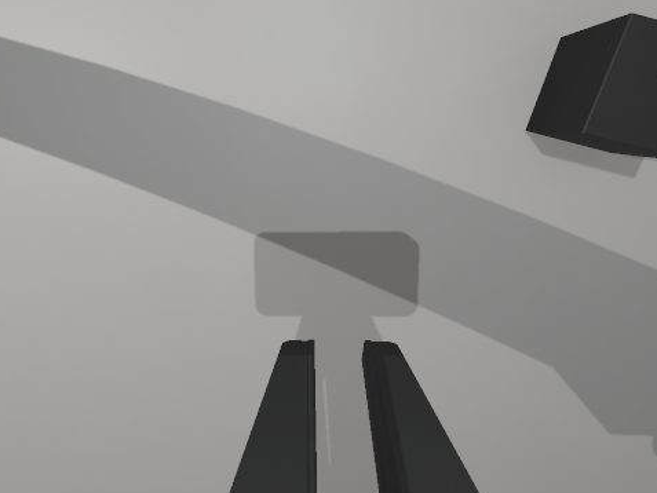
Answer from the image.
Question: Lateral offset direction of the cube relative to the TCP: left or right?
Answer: Right

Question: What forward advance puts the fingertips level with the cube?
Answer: Approx. 3.7 in

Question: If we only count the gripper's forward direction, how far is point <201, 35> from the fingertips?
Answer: Approx. 6.2 in

